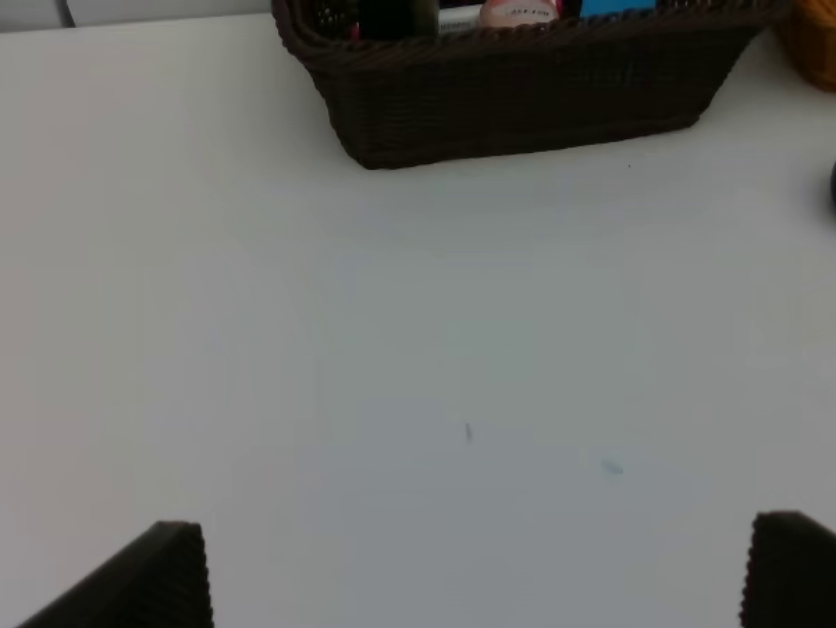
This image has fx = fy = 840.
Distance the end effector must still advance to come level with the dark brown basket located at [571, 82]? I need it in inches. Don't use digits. Sixteen inches
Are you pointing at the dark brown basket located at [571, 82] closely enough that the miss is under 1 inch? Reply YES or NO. NO
